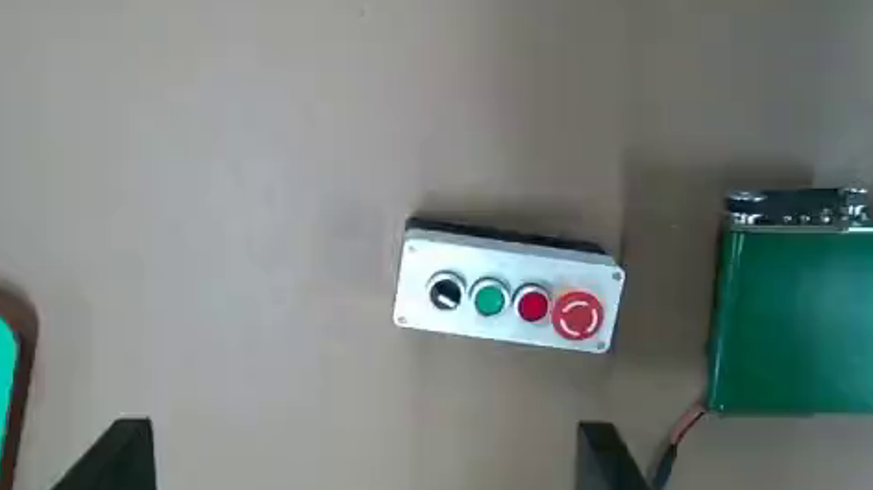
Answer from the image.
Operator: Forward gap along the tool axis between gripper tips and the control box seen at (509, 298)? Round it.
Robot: 0.39 m
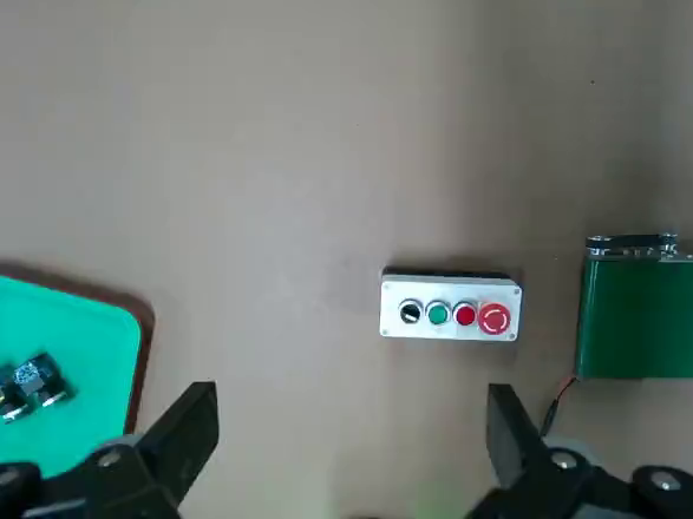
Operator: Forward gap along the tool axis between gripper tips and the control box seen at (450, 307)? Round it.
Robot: 0.39 m
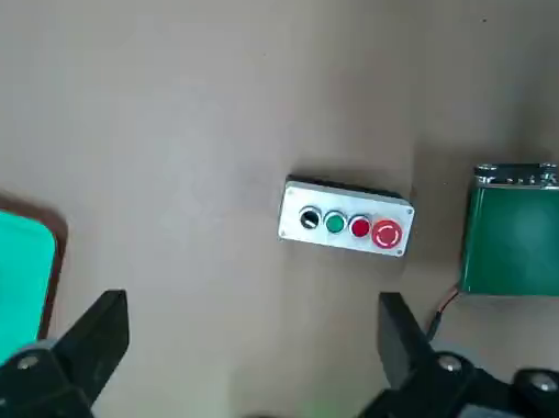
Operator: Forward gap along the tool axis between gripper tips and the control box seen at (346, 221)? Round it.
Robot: 0.40 m
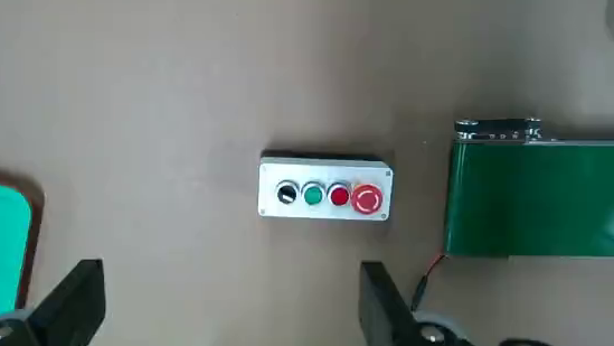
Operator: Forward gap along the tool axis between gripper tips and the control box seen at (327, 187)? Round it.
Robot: 0.39 m
